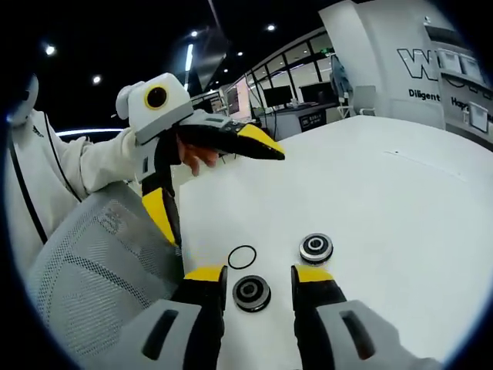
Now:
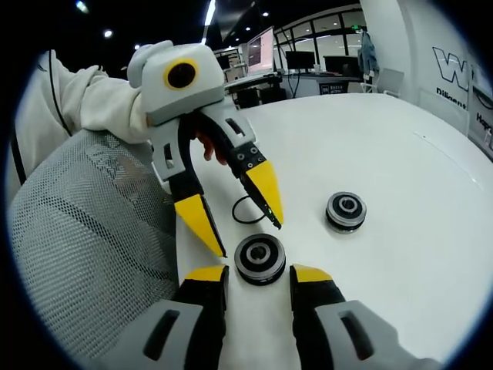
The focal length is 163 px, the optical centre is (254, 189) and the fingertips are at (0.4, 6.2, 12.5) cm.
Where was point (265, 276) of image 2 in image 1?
[255, 305]
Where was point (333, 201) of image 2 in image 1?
[303, 244]
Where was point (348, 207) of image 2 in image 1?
[316, 246]
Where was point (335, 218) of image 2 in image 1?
[306, 257]
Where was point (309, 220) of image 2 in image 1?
[287, 259]
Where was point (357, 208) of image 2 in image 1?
[323, 245]
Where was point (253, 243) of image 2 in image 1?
[244, 282]
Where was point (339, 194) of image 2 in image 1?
[308, 237]
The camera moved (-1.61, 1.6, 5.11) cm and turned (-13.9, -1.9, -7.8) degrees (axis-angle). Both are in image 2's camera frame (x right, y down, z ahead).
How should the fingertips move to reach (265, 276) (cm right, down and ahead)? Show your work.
Match in image 1: (255, 305)
Lens distortion: too large to triangulate
Estimated depth ≈ 10.9 cm
Right of the camera ≈ 0.8 cm
Down from the camera ≈ 6.5 cm
From the fingertips = (right, down, depth) − fingertips = (0.8, 6.5, 10.9) − (0.4, 6.2, 12.5) = (0.4, 0.3, -1.6) cm
Between the fingers? yes
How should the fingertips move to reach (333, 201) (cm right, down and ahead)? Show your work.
Match in image 1: (303, 244)
Lens distortion: small
Without the rotation = (303, 244) rotated by (13.9, 1.9, 7.8) degrees = (301, 209)
Parallax in x = 301 − 333 = -32 px
Pixels from centre = 301 − 254 = 47 px
Depth = (focal length × move right − pixels from centre × move ahead) ÷ parallax = (163 × (-1.61) − 47 × 5.11) ÷ (-32) = (-262.43 − 240.17) ÷ (-32) = -502.6 ÷ (-32) = 15.7 cm
Right of the camera ≈ 8.2 cm
Down from the camera ≈ 1.3 cm
From the fingertips = (right, down, depth) − fingertips = (8.2, 1.3, 15.7) − (0.4, 6.2, 12.5) = (7.8, -4.9, 3.2) cm
Between the fingers? no
